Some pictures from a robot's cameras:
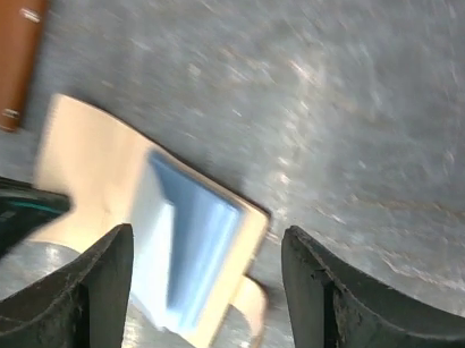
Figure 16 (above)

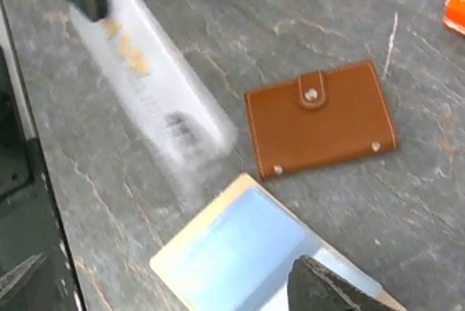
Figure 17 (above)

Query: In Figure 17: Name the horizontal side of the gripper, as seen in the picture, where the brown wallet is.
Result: right
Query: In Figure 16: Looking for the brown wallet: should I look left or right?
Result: left
